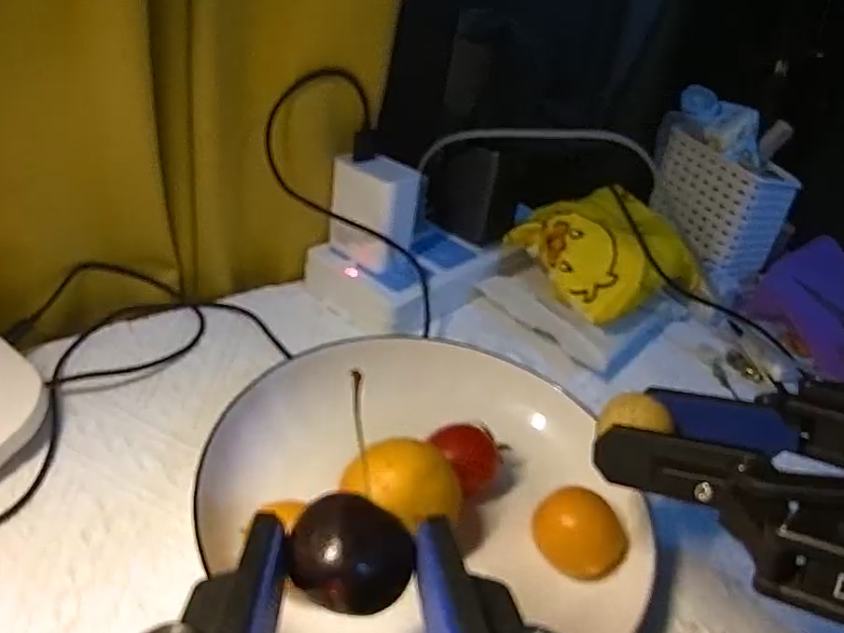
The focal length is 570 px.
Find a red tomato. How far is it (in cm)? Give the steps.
Position in the image: (472, 447)
Edges: (451, 424), (491, 484)
Apparent span = sqrt((491 - 451)^2 + (484 - 424)^2) = 72 px
Real span: about 2.9 cm
Depth = focal length * real span / apparent span = 570 * 2.9 / 72 = 23.0 cm
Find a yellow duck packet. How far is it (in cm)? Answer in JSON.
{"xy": [586, 245], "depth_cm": 30.5}
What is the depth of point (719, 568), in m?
0.220
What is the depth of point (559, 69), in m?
0.478
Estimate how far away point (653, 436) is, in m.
0.146
